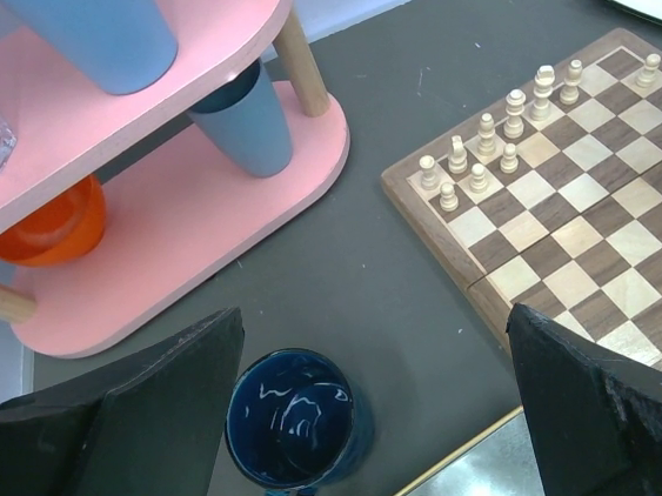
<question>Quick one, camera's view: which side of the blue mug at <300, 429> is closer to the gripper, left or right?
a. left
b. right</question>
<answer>b</answer>
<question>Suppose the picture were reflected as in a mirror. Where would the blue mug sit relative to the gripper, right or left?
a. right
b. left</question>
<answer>a</answer>
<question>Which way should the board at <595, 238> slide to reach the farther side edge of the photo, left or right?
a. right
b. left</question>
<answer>b</answer>
